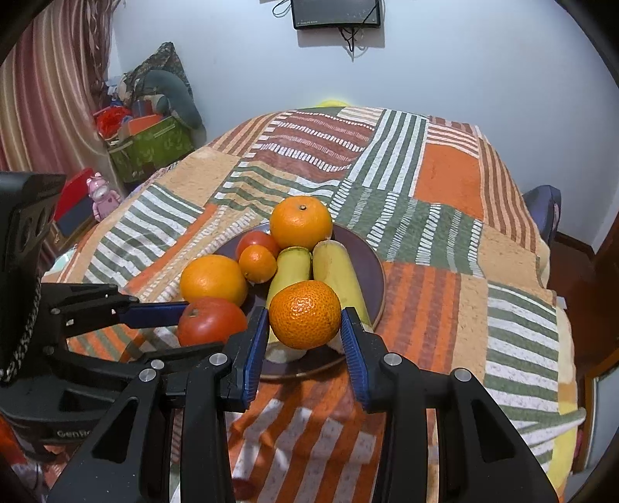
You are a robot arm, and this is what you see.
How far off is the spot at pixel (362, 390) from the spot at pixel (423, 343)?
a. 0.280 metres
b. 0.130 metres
b.

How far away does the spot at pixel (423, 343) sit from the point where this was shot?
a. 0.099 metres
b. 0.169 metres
b.

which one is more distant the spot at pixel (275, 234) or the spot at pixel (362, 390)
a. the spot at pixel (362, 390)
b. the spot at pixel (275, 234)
b.

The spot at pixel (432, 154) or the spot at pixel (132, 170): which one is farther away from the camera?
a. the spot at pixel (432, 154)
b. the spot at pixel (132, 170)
b.

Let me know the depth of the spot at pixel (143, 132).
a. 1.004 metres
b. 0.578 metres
a.

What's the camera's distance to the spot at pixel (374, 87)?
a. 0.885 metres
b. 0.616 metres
a.

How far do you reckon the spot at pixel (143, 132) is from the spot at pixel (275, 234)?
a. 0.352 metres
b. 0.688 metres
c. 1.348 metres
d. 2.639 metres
c.

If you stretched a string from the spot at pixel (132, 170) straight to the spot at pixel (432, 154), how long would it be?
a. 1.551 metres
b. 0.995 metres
a.

